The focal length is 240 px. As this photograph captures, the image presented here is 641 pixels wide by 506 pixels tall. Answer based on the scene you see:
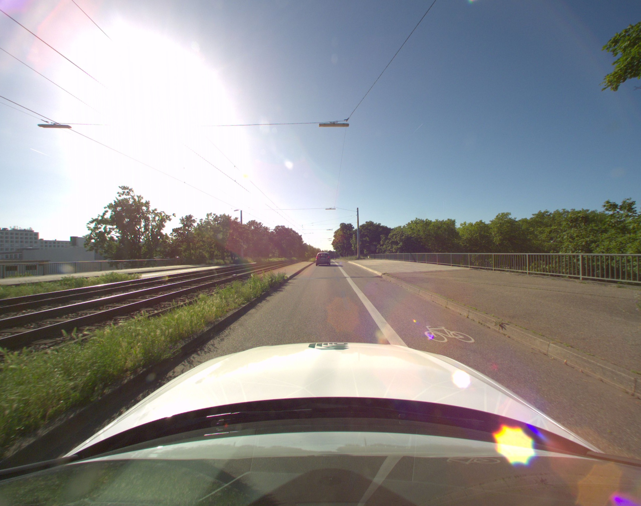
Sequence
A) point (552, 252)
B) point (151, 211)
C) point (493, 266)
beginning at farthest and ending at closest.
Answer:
point (151, 211)
point (493, 266)
point (552, 252)

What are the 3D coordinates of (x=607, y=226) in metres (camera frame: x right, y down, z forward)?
(11.99, -1.03, 10.17)

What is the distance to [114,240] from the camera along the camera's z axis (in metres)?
51.8

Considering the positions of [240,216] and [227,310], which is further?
[240,216]

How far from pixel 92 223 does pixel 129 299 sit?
6127cm

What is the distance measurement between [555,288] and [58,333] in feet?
39.4

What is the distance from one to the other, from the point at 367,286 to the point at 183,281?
8503mm

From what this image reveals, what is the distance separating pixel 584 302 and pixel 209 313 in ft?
28.3

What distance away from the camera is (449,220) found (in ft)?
197

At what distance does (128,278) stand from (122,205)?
55.8 meters

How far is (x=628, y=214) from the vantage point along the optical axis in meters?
9.47

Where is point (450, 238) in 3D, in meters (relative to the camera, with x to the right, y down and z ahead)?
(29.95, -3.06, 57.41)

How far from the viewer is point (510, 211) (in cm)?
5932

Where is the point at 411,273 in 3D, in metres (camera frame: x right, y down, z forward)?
(5.04, 1.23, 13.89)

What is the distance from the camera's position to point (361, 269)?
2041 cm

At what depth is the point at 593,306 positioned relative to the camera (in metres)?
5.25

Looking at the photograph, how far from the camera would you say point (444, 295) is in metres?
7.28

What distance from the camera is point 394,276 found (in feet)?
41.5

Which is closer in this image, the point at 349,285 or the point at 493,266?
the point at 349,285

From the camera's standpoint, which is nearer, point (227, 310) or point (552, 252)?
point (227, 310)

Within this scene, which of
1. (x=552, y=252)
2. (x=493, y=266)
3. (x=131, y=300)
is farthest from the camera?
(x=493, y=266)

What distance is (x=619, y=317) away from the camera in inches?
176

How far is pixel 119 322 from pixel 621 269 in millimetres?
14590
